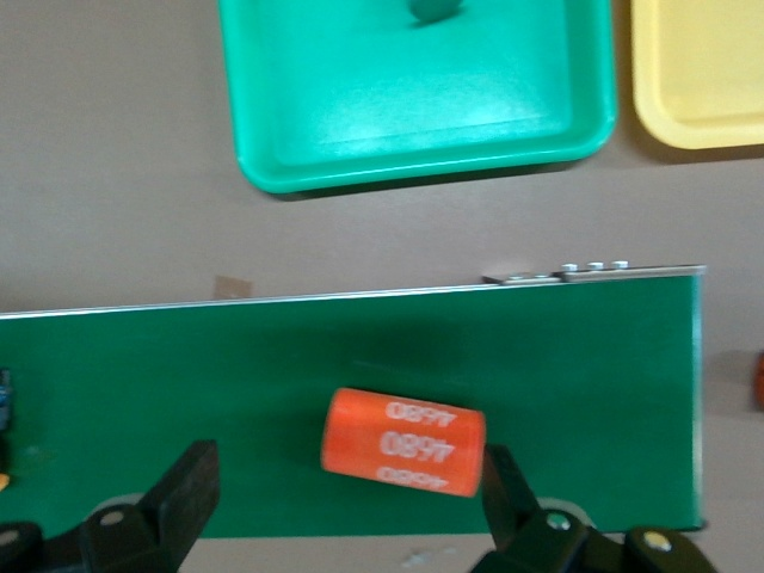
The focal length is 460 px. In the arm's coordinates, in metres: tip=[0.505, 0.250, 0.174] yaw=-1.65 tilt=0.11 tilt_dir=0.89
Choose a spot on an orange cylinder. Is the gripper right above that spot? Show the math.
Orange cylinder: at (396, 441)
Spot straight below the gripper: (378, 388)
Offset right in the picture ≈ 0.011 m
Offset up in the picture ≈ -0.022 m
Picture right, in the arm's axes = (cos(yaw), sin(yaw)) = (cos(-1.65), sin(-1.65)) = (-0.079, -0.997)
Picture up, in the arm's axes = (-sin(yaw), cos(yaw)) = (0.997, -0.079)
Move = offset right * picture right + offset up * picture up = 0.011 * (-0.079, -0.997) + (-0.022) * (0.997, -0.079) = (-0.023, -0.009) m
Target = tip + move = (0.505, 0.250) + (-0.023, -0.009) = (0.482, 0.241) m
Length of the move = sqrt((-0.023)^2 + (-0.009)^2) = 0.025 m
Lined up (within 0.02 m)? 0.025 >= 0.02, so no
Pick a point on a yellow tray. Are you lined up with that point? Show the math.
Yellow tray: at (698, 48)
Spot straight below the gripper: (378, 388)
Offset right in the picture ≈ 0.209 m
Offset up in the picture ≈ 0.210 m
Picture right, in the arm's axes = (cos(yaw), sin(yaw)) = (cos(-1.65), sin(-1.65)) = (-0.079, -0.997)
Picture up, in the arm's axes = (-sin(yaw), cos(yaw)) = (0.997, -0.079)
Move = offset right * picture right + offset up * picture up = 0.209 * (-0.079, -0.997) + 0.210 * (0.997, -0.079) = (0.193, -0.225) m
Target = tip + move = (0.505, 0.250) + (0.193, -0.225) = (0.698, 0.025) m
Length of the move = sqrt(0.193^2 + (-0.225)^2) = 0.296 m
Lined up (within 0.02 m)? 0.296 >= 0.02, so no
